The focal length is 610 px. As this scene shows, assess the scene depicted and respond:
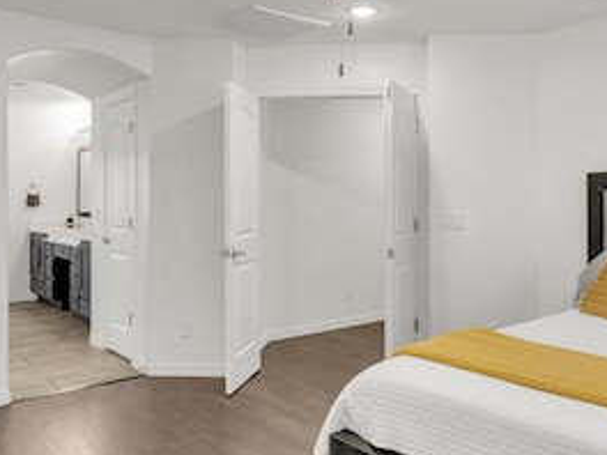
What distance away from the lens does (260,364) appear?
4830 mm

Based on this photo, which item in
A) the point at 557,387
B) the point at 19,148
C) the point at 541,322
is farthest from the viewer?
the point at 19,148

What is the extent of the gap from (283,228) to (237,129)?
1.64 m

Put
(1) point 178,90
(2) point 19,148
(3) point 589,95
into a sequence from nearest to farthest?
(3) point 589,95, (1) point 178,90, (2) point 19,148

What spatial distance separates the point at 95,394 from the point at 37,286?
386 cm

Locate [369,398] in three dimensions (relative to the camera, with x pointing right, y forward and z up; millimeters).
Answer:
(259, 2296, -636)

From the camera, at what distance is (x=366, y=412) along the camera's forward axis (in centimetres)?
230

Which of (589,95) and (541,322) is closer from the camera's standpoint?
(541,322)

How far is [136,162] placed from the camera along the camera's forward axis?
15.5ft

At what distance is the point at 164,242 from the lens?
4606 mm

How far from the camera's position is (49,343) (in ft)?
18.4

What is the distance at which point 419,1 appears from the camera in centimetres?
349

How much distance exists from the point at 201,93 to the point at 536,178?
249cm

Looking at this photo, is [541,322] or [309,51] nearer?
[541,322]

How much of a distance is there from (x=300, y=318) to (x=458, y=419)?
3.87m

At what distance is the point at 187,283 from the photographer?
4594mm

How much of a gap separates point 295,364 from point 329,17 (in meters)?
2.59

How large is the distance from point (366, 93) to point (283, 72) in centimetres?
67

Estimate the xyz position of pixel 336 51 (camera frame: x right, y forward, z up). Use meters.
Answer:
(0.27, 4.54, 1.33)

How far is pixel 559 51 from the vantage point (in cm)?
395

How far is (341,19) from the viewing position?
3.93m

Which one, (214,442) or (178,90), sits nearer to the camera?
(214,442)

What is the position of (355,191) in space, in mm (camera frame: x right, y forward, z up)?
(547, 6031, 363)
